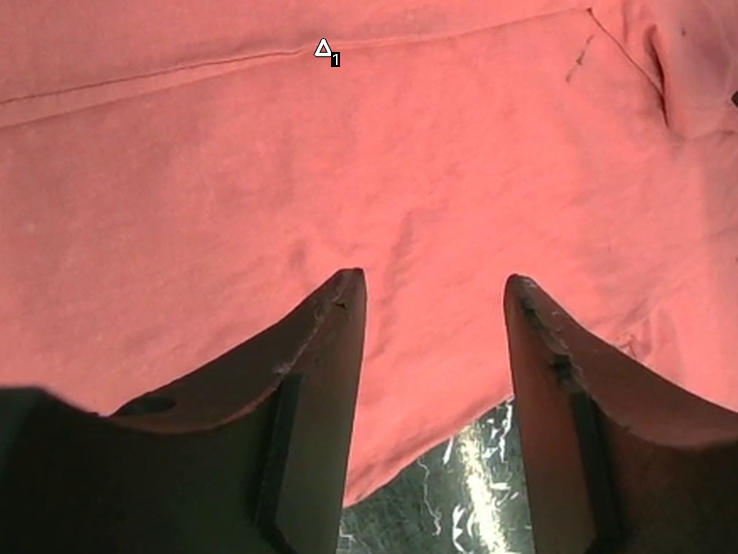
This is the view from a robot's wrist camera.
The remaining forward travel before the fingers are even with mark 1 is sixteen centimetres.
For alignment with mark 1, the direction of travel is left.
